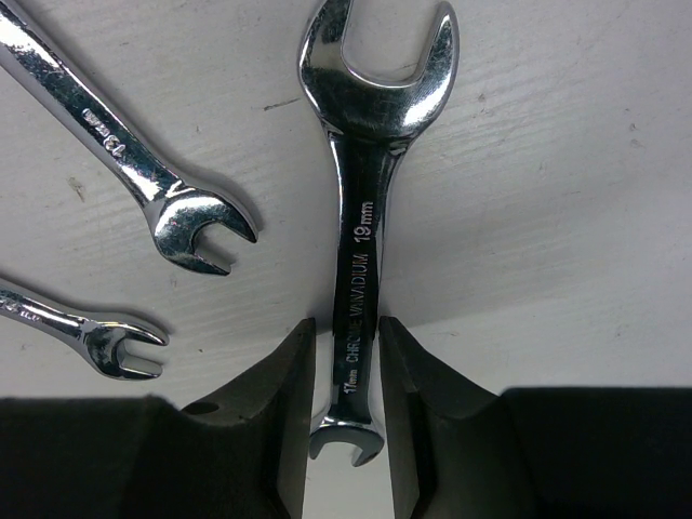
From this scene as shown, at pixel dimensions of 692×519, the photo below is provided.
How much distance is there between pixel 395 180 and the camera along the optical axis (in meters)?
0.121

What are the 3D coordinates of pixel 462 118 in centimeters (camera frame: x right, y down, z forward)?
(2.9, -3.8, 11.2)

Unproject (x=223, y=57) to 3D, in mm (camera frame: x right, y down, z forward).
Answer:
(-31, -49, 101)

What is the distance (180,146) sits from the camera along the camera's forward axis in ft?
0.370

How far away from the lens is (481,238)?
13.3cm

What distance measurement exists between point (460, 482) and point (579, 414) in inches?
0.95

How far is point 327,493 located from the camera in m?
0.209

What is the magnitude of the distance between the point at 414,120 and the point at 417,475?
0.080m

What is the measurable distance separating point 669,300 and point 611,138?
0.073m

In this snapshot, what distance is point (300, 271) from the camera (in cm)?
13.6

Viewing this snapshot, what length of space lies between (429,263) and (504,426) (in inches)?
3.98

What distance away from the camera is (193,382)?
6.33 inches

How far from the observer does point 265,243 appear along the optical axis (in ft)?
0.425

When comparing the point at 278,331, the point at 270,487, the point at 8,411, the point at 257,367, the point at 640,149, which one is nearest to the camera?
the point at 8,411

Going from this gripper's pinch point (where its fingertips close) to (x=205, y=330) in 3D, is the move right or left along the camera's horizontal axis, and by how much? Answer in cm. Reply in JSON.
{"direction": "left", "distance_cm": 4.8}

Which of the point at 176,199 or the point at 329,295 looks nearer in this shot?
the point at 176,199

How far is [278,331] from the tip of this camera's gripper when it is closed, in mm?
24

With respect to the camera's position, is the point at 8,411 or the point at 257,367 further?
the point at 257,367

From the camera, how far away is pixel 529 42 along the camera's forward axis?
10.3 centimetres

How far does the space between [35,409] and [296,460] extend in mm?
67

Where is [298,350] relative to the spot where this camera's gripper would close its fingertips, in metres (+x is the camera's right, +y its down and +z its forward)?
(-0.011, -0.001, -0.039)

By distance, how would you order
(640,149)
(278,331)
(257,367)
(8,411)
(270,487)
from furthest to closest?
(278,331)
(640,149)
(257,367)
(270,487)
(8,411)

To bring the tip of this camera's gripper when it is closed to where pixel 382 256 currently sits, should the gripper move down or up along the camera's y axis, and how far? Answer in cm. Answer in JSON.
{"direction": "up", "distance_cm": 2.5}

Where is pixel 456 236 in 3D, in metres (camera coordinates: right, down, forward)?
(0.033, -0.008, 0.132)

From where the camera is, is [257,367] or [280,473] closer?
[280,473]

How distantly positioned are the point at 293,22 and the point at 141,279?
89mm

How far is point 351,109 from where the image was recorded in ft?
0.343
